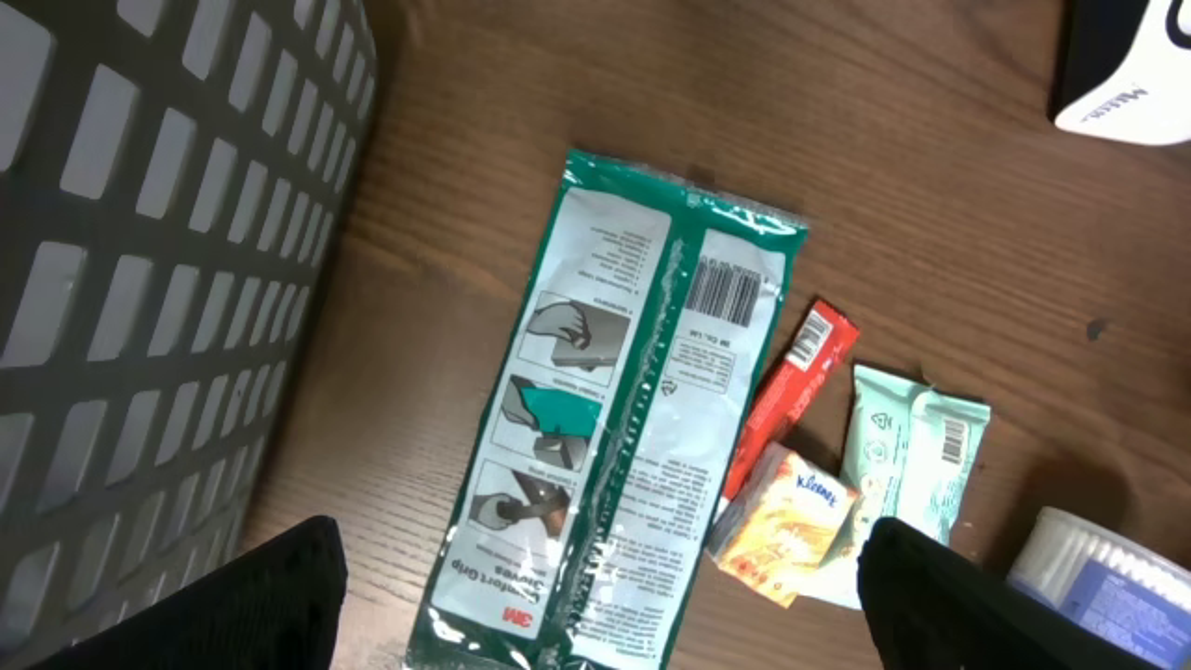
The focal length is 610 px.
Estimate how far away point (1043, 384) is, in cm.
36.4
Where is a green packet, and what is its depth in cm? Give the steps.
Location: (659, 281)
Opposite edges: (488, 405), (722, 481)
Apparent size = sqrt((722 - 488)**2 + (481 - 405)**2) = 246 px
Actual size ~ 13.1 cm
Distance from the camera = focal length * actual size / apparent size = 610 * 13.1 / 246 = 32.5 cm
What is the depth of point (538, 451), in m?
0.319
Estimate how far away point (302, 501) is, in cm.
32.8
